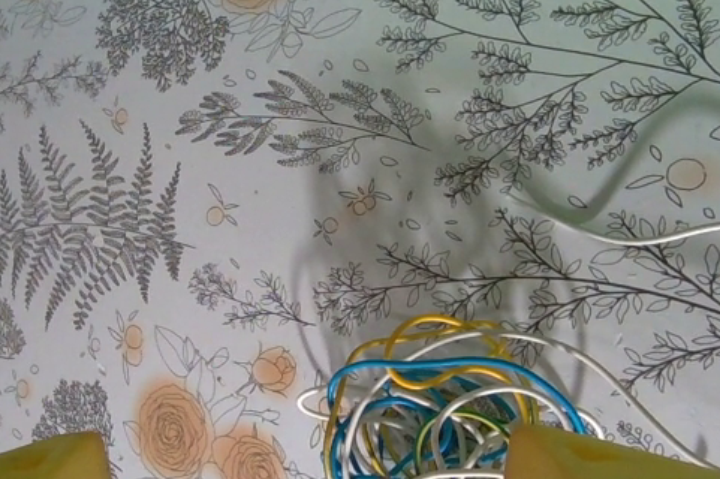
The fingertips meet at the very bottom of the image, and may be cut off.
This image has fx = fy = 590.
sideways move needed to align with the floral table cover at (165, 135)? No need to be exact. Maybe 2 inches left.
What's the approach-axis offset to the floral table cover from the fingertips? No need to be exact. 7 inches ahead.
